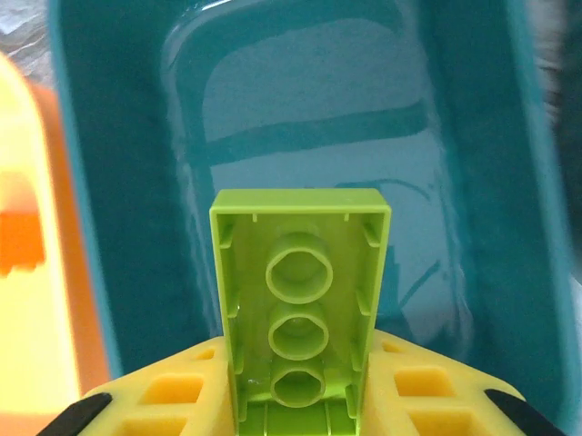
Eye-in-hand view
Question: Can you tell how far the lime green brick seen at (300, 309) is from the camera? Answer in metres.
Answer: About 0.074 metres from the camera.

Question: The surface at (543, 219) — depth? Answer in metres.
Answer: About 0.109 metres from the camera.

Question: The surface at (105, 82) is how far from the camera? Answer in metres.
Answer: It's 0.147 metres away.

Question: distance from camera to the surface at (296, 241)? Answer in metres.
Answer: The camera is 0.069 metres from the surface at (296, 241).

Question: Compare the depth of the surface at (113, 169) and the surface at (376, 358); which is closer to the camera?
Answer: That's the surface at (376, 358).

